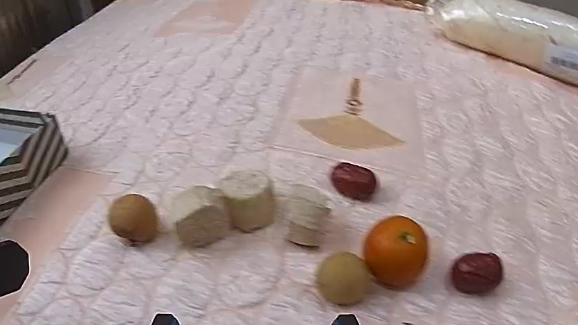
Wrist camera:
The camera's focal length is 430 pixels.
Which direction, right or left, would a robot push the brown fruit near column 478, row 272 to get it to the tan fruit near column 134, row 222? left
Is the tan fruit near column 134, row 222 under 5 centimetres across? Yes.
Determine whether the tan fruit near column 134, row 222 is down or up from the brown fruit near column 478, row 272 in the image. up
